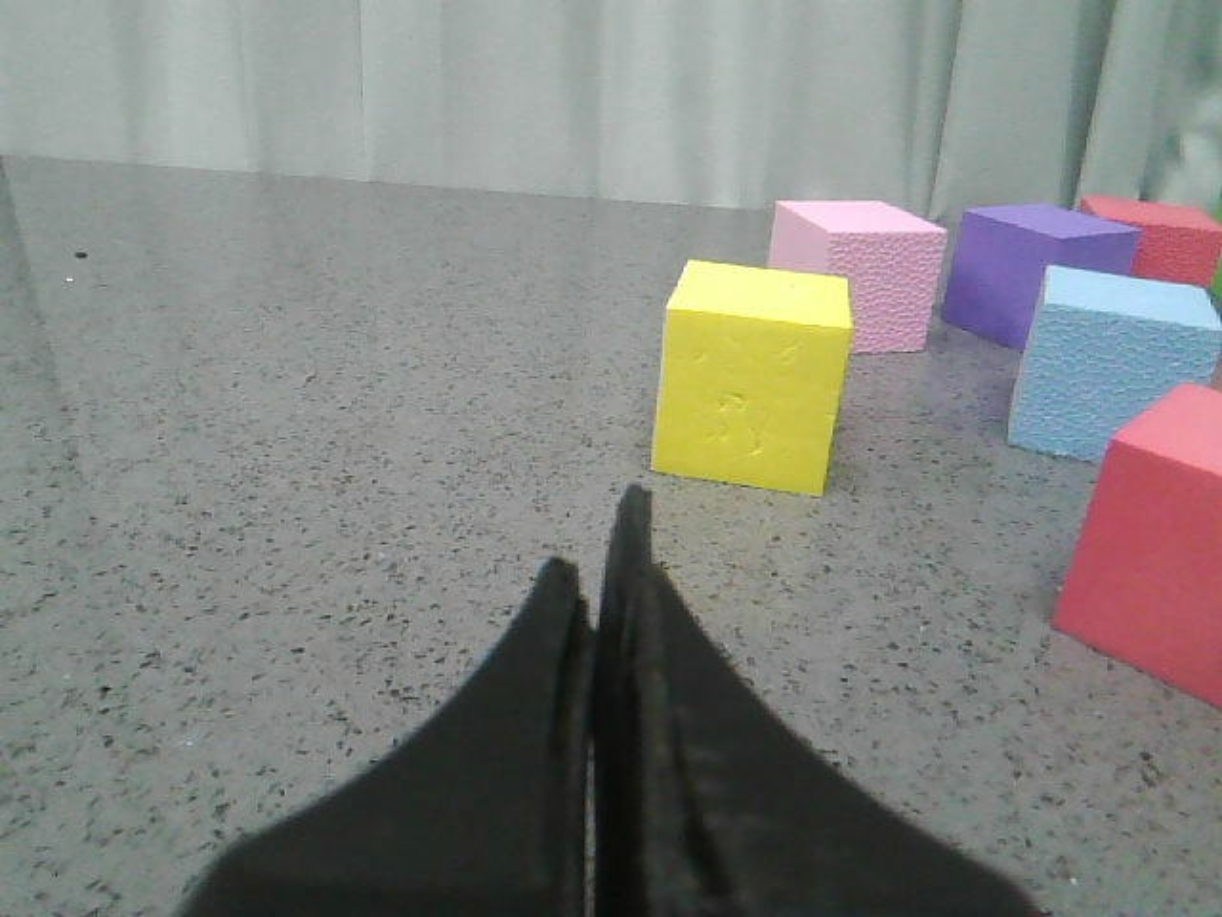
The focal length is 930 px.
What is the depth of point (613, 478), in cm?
32.8
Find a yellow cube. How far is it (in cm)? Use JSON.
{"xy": [757, 339], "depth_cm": 30.6}
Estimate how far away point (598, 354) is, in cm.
43.7
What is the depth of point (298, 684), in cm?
22.5
